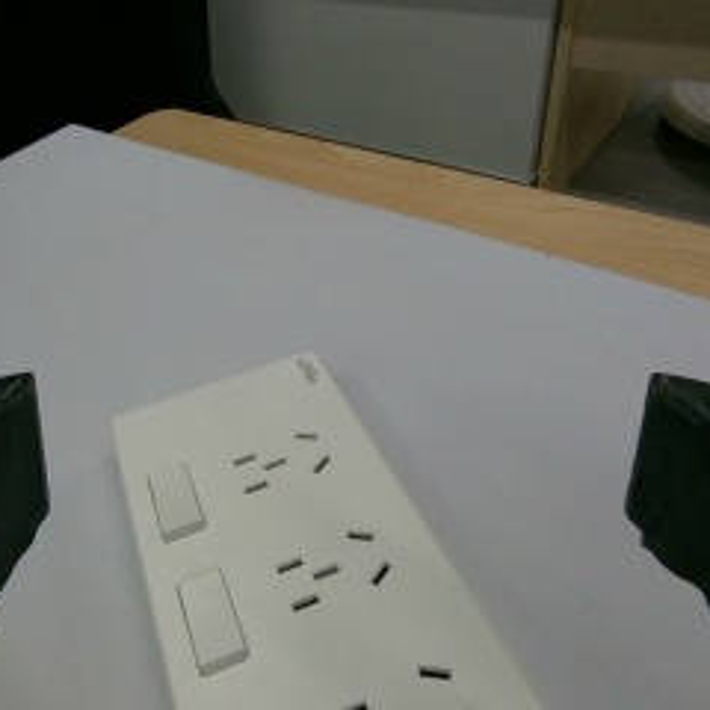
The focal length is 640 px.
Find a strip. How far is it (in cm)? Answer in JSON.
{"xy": [303, 572], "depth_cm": 18.6}
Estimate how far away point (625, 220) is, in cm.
37.1
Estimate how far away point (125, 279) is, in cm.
35.7
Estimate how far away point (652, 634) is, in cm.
18.5
